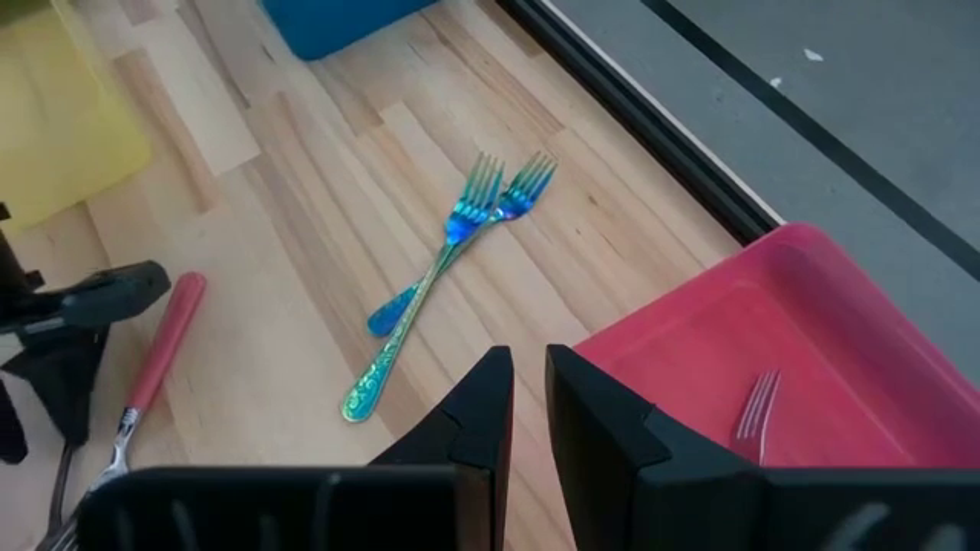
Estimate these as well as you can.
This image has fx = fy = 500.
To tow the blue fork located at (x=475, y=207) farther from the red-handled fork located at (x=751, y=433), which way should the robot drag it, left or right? Left
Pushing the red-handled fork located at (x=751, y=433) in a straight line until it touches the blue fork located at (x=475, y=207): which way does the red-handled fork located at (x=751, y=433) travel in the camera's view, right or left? Left
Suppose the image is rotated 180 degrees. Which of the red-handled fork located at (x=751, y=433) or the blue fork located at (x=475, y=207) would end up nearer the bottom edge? The blue fork
